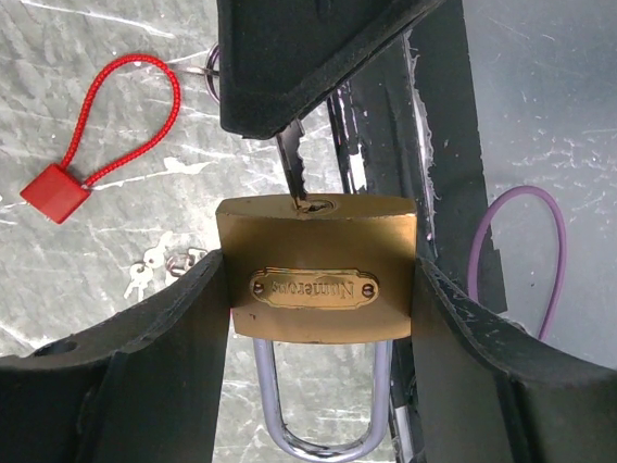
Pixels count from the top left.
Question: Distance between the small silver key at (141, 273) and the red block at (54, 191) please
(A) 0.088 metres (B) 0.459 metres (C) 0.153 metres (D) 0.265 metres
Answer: (A) 0.088 metres

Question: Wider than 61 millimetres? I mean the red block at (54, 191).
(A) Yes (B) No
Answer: (B) No

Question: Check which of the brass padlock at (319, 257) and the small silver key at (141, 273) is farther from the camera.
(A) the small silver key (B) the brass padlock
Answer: (A) the small silver key

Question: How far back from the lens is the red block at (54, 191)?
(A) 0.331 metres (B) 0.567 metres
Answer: (A) 0.331 metres

